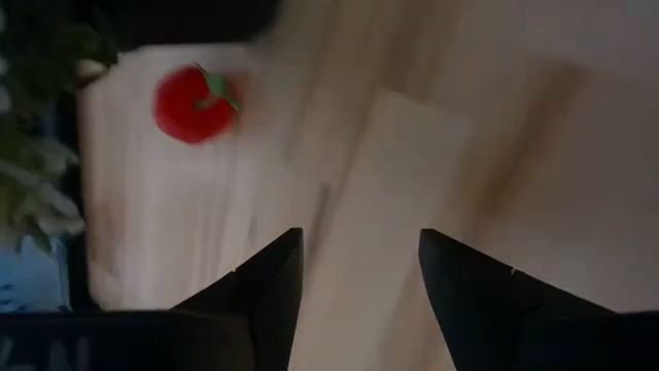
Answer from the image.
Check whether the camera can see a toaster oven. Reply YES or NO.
NO.
What's the camera's distance to the surface at (556, 34)?
4.1 in.
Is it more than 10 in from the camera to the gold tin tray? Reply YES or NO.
Can't see any gold tin tray.
For this image, determine the depth of the surface at (305, 79).
6.1 in.
